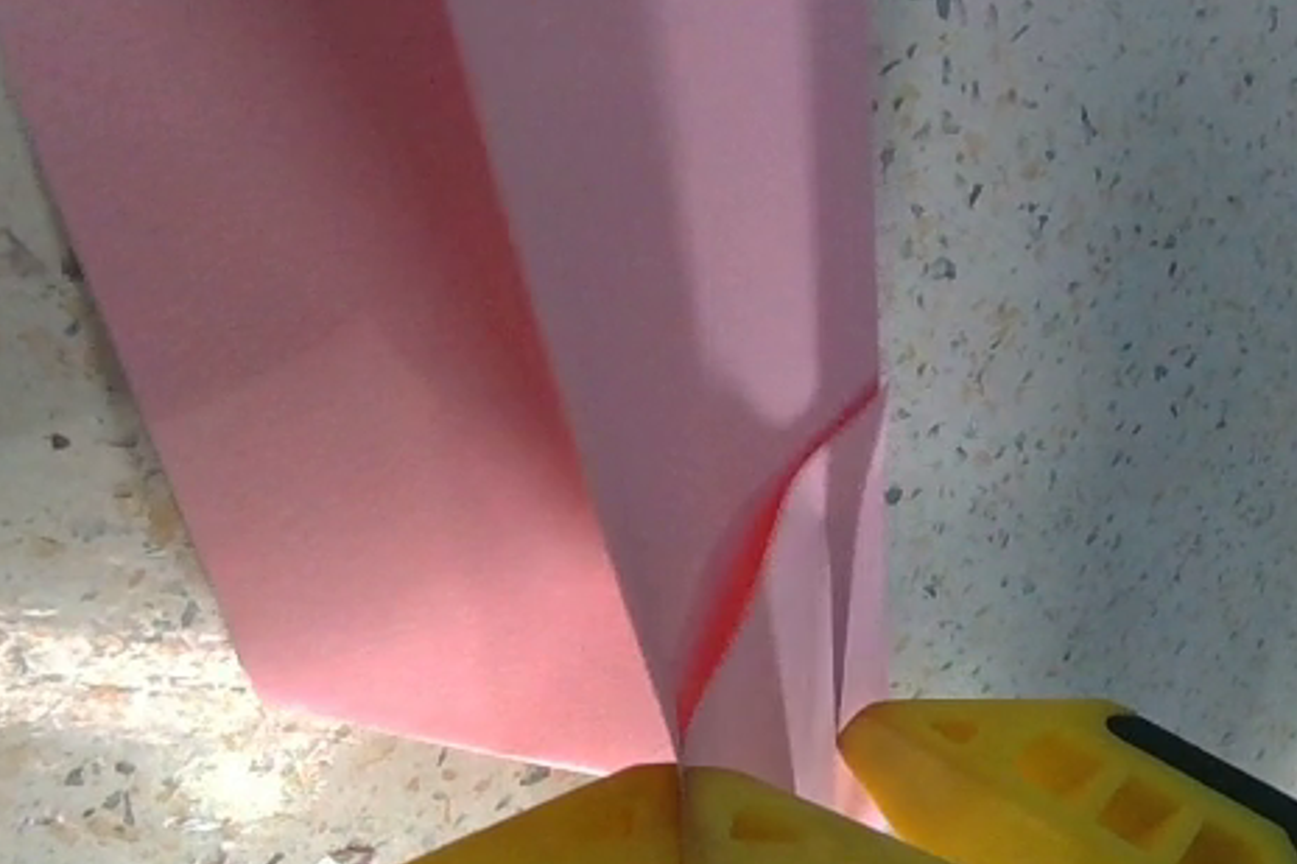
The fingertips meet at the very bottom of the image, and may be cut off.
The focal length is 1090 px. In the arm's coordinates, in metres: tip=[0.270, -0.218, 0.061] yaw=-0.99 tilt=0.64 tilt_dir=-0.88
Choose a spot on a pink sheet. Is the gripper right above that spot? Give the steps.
Pink sheet: pixel (493, 415)
Going straight down, the gripper lands at: (445, 596)
Offset right in the image ≈ 0.006 m
Offset up in the image ≈ 0.022 m
Image right, in the arm's axes = (cos(yaw), sin(yaw)) = (cos(-0.99), sin(-0.99)) = (0.549, -0.836)
Image up, in the arm's axes = (-sin(yaw), cos(yaw)) = (0.836, 0.549)
Move = offset right * image right + offset up * image up = 0.006 * (0.549, -0.836) + 0.022 * (0.836, 0.549) = (0.022, 0.007) m
Goal = tip + move = (0.270, -0.218) + (0.022, 0.007) = (0.292, -0.211) m
Distance to move = sqrt(0.022^2 + 0.007^2) = 0.023 m
Lined up (within 0.02 m)? 0.023 >= 0.02, so no
